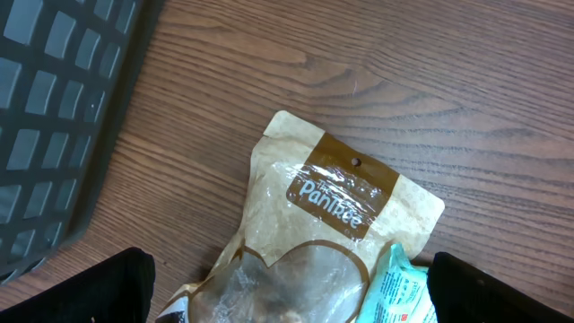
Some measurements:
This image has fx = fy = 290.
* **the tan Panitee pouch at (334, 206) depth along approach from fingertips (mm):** 114
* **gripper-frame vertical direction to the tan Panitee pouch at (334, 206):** down
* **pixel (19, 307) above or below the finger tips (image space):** below
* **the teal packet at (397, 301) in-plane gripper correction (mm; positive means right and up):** 78, -107
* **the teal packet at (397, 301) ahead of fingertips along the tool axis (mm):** 70
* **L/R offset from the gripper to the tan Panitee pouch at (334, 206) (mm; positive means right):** 36
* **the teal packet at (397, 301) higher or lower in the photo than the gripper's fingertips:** lower
